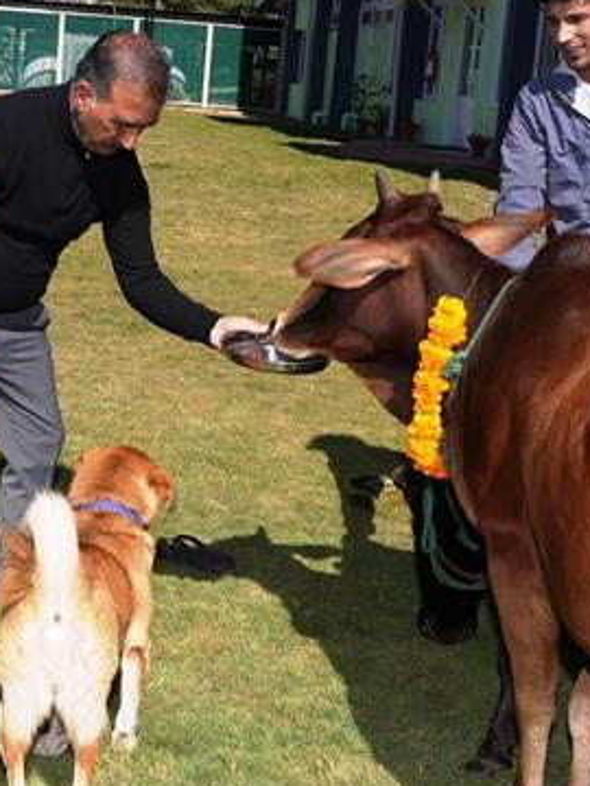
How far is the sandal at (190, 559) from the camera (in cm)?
580.9
